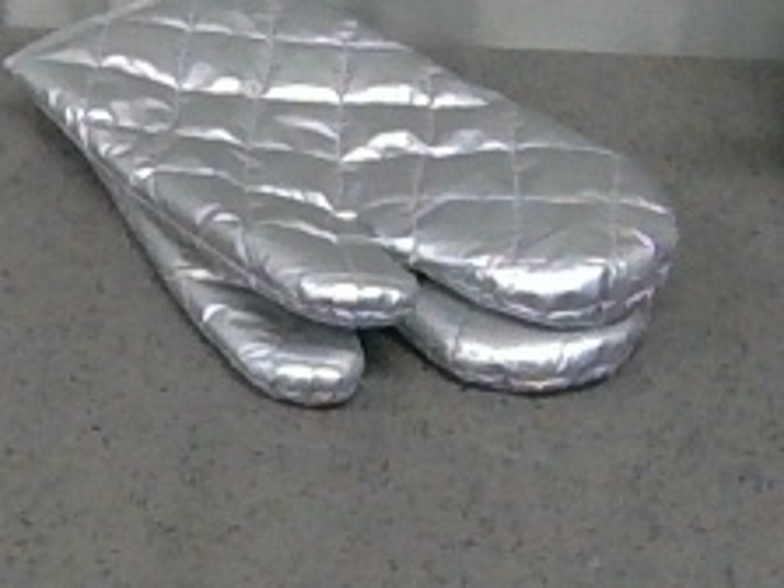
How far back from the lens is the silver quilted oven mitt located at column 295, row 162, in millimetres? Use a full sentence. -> From the lens, the silver quilted oven mitt located at column 295, row 162 is about 560 mm away.
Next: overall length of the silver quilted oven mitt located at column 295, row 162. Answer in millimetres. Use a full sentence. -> The actual length of the silver quilted oven mitt located at column 295, row 162 is close to 279 mm.
